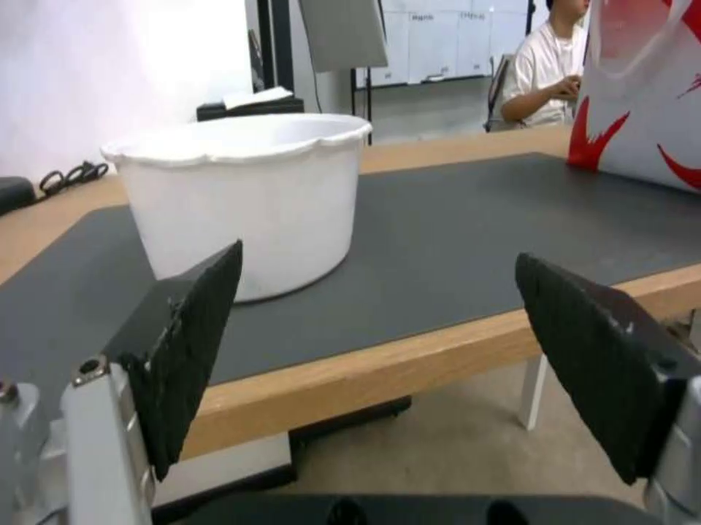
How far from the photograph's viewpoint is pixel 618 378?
0.275 feet

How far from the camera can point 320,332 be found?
271 millimetres

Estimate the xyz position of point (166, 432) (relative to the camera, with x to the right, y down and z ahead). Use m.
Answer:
(-0.044, 0.030, 0.085)

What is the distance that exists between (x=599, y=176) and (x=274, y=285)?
1.789 feet

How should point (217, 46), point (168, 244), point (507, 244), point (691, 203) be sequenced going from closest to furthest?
1. point (168, 244)
2. point (507, 244)
3. point (691, 203)
4. point (217, 46)

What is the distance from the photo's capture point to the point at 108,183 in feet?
2.252

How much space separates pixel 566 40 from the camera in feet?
6.552

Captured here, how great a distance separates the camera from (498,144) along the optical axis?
2.695ft

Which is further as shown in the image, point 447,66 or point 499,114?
point 447,66

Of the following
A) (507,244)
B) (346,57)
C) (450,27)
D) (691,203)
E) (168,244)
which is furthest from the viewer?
(450,27)

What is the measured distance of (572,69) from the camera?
2008 millimetres

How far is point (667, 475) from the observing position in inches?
2.93

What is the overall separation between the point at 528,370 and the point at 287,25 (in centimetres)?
111.9

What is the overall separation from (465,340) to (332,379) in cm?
10.2

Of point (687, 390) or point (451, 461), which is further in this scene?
point (451, 461)

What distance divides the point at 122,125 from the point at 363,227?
2.013ft

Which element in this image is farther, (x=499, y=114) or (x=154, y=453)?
(x=499, y=114)

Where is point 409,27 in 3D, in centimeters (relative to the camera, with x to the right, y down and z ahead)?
(47.9, -142.4, 282.1)

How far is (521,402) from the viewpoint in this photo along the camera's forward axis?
4.115 ft

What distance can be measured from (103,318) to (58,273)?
119mm

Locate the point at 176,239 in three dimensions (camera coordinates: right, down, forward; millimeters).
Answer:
(-135, -14, 275)

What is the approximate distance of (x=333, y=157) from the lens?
29.0 centimetres

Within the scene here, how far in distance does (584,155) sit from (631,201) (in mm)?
141
